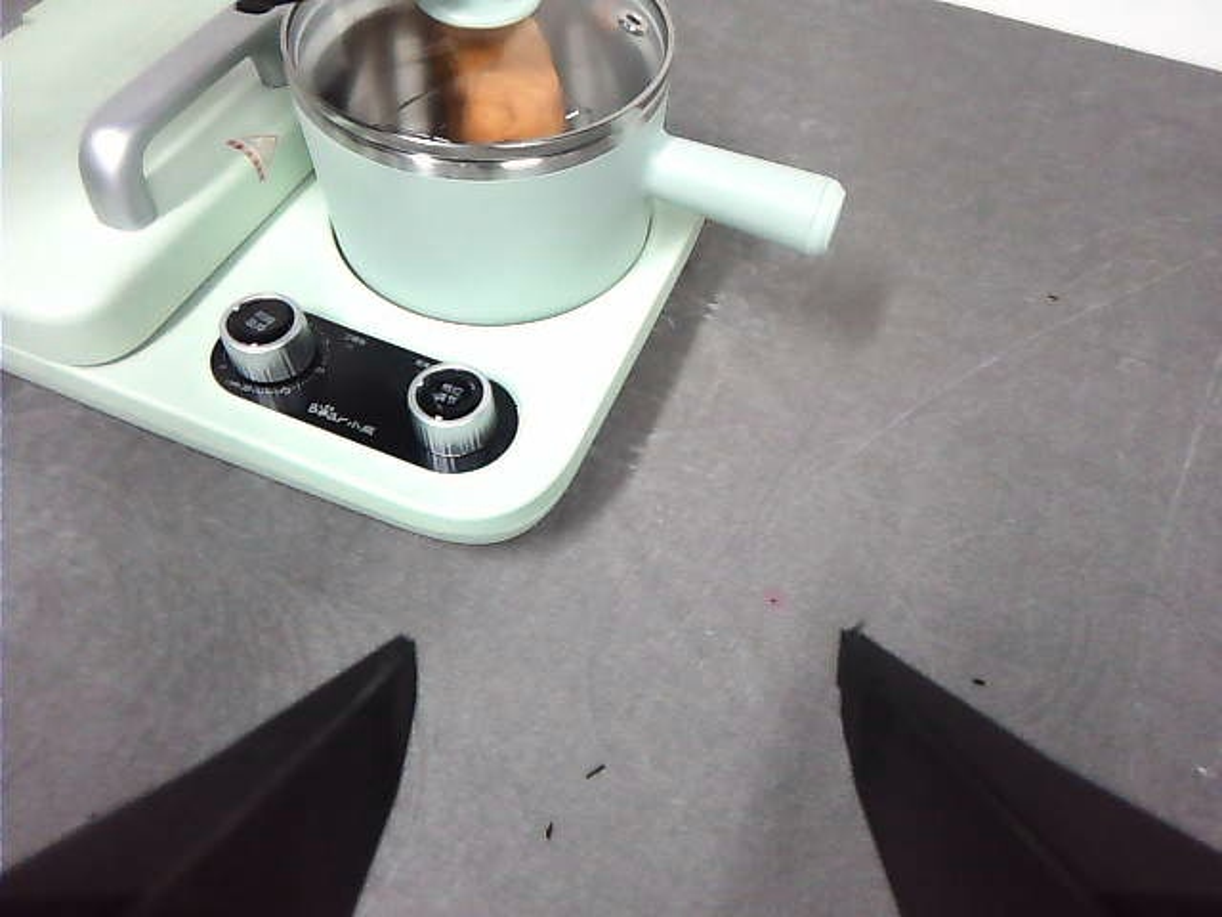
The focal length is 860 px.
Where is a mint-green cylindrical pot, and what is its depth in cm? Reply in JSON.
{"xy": [499, 234], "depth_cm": 33.9}
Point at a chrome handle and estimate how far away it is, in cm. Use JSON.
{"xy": [125, 125], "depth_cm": 33.4}
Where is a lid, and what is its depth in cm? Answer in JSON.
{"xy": [405, 81], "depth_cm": 39.1}
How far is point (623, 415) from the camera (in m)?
0.427
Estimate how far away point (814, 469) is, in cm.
41.6
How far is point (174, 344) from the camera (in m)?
0.362
